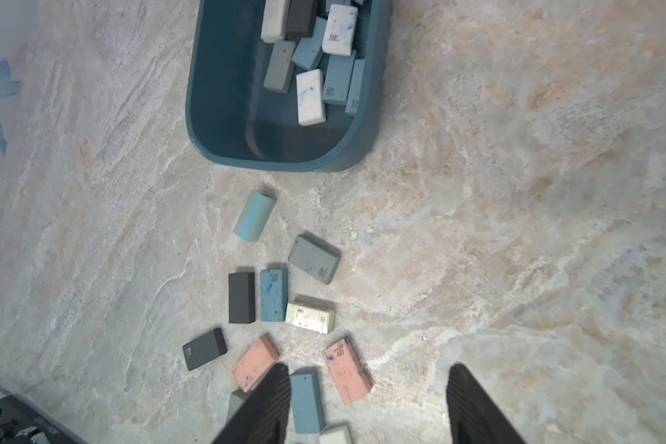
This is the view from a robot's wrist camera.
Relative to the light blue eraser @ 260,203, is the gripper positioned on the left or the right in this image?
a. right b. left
a
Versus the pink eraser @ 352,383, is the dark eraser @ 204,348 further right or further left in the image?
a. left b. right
a
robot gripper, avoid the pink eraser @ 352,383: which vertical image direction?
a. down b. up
b
